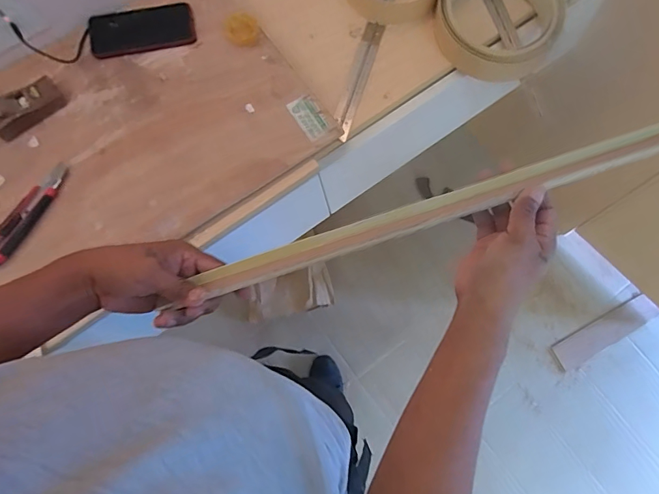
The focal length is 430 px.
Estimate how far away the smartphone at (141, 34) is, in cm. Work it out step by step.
Edge pixels: (88, 39), (195, 22)
Physical span across the line of sight ≈ 17.1 cm
Span in pixels = √((195 − 88)² + (39 − 22)²) = 108 px
Depth = focal length × physical span / span in pixels = 430 × 17.1 / 108 = 68.1 cm
